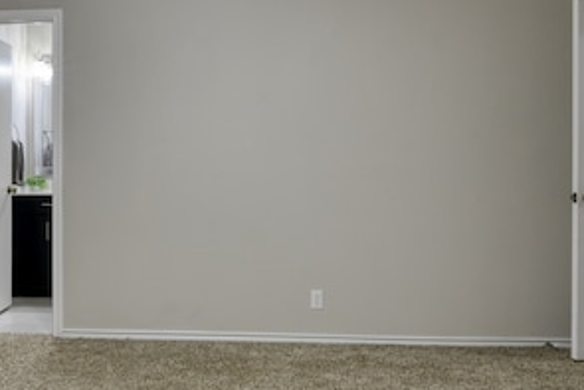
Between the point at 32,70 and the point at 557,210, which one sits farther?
the point at 32,70

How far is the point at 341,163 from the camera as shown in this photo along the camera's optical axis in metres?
3.98

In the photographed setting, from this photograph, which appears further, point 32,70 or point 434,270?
point 32,70

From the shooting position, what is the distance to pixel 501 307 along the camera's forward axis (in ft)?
13.6

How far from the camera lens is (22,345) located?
361 cm

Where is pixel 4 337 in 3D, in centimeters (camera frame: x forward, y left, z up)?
(374, 179, -89)

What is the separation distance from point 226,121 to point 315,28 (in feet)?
2.56

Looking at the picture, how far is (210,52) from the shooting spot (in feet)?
12.7

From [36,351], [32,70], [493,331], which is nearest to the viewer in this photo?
[36,351]

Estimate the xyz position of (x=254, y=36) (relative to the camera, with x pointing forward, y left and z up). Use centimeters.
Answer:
(388, 24, 97)

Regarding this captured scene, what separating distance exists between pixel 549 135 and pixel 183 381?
260 centimetres

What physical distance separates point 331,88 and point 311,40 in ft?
1.03

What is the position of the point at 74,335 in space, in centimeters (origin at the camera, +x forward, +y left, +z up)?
(385, 137, -88)

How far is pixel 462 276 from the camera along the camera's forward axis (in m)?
4.11

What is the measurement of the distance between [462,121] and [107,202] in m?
2.21

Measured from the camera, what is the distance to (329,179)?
398 centimetres

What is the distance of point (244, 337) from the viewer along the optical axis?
13.0ft

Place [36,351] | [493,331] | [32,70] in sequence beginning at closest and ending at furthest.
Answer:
[36,351] < [493,331] < [32,70]

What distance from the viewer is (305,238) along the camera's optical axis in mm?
3989

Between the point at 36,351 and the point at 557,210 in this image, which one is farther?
the point at 557,210

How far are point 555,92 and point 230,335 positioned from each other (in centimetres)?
243

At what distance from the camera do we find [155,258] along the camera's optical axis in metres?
3.90

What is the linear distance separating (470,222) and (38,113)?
4.22 meters
